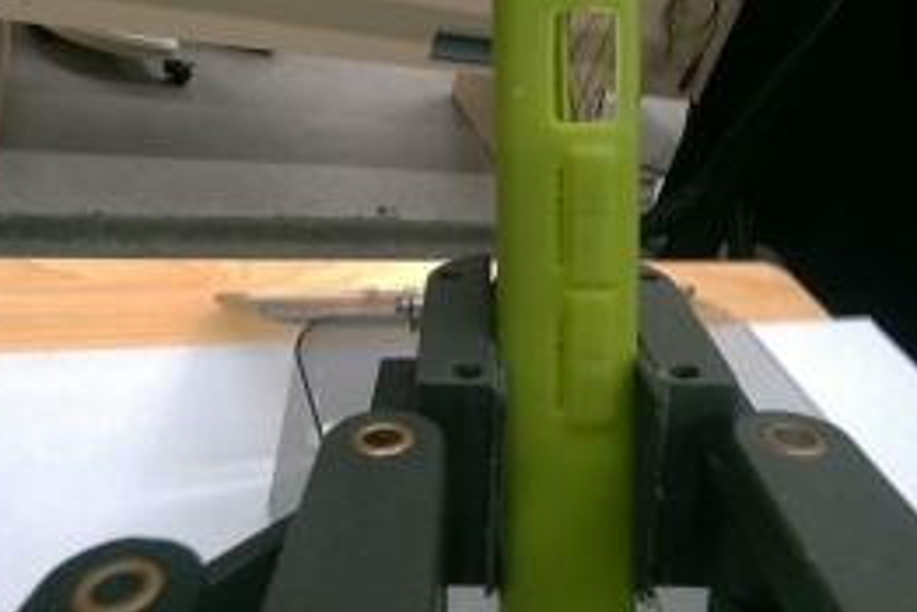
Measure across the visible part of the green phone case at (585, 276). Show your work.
Physical size ≈ 1.5 cm
Edges: (498, 276), (638, 276)
Apparent size = 638 - 498 = 140 px
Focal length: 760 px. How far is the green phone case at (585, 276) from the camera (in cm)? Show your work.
Depth = focal length · physical size / apparent size = 760 · 1.5 / 140 = 8.1 cm
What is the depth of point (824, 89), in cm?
140.9
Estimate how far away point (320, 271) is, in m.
0.505
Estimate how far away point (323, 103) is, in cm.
200.4
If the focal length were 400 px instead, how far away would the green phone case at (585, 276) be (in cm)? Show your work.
Depth = focal length · physical size / apparent size = 400 · 1.5 / 140 = 4.3 cm
